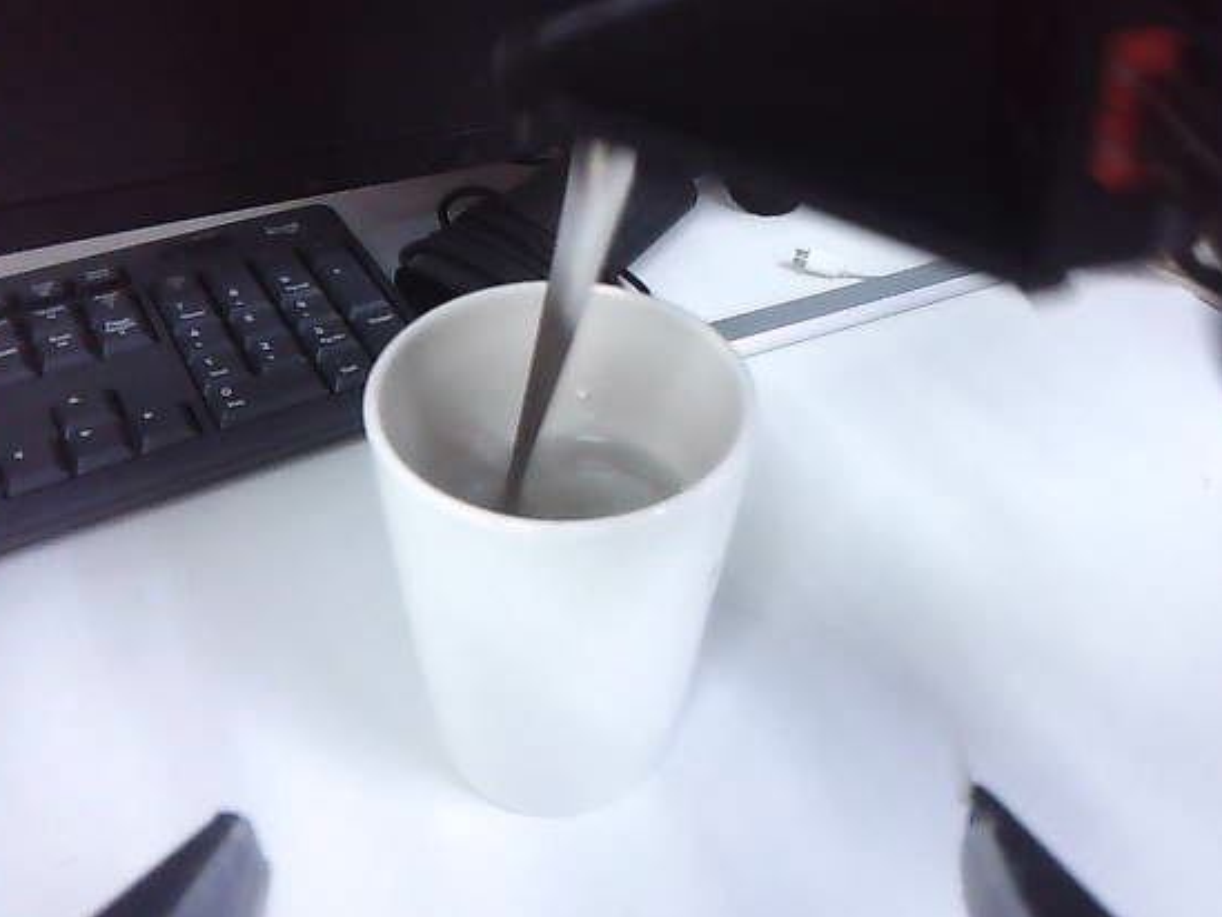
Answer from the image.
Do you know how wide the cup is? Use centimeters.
7.3 cm
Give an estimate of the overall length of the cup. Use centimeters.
13.4 cm
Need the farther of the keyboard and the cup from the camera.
the keyboard
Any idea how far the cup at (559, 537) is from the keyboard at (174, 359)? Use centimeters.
22.6 cm
